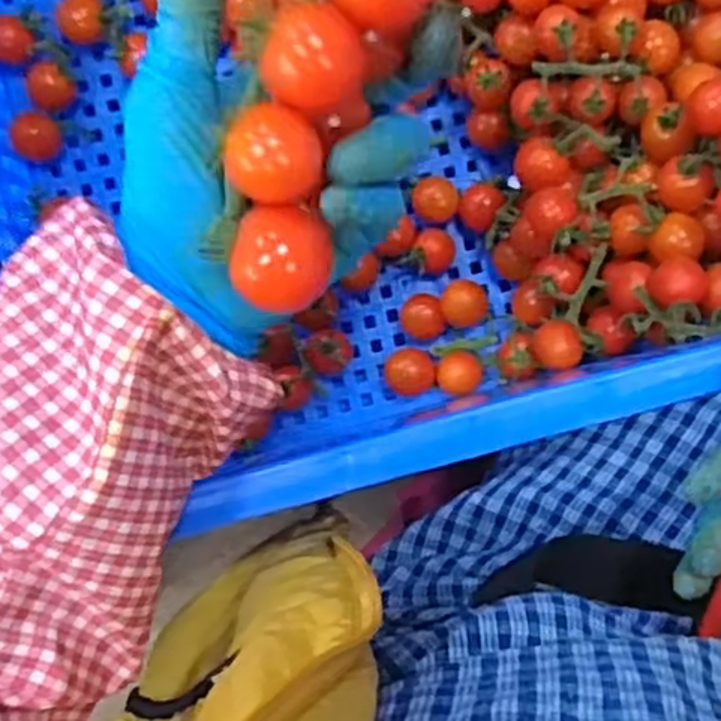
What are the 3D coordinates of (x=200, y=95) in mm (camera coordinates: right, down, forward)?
(-47, -79, 292)

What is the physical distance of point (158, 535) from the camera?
0.973 ft

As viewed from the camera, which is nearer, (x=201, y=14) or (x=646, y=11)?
(x=201, y=14)

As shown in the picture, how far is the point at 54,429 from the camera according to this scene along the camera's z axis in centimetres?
28.5

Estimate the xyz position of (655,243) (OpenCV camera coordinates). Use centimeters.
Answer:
(13.6, -5.4, 42.0)

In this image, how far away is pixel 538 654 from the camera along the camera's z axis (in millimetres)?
281

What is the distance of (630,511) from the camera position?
40.7 cm

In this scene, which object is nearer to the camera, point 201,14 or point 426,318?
point 201,14

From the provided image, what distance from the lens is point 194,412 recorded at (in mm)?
317

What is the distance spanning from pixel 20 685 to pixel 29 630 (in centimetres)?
1.7

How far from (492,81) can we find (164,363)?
251 mm

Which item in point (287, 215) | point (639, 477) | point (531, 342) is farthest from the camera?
point (531, 342)

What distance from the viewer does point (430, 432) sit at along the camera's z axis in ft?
1.137

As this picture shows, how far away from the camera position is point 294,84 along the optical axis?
0.267 meters

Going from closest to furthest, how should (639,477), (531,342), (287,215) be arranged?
(287,215) < (639,477) < (531,342)

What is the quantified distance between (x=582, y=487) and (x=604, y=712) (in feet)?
0.629

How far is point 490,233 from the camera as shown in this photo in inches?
19.07

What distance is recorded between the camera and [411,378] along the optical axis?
1.590 ft

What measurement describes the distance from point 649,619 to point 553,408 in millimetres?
120

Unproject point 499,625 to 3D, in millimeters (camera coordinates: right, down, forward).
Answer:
(51, 97, 332)

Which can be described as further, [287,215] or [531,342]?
[531,342]

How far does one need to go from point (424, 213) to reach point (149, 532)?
0.258 meters

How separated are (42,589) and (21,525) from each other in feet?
0.120
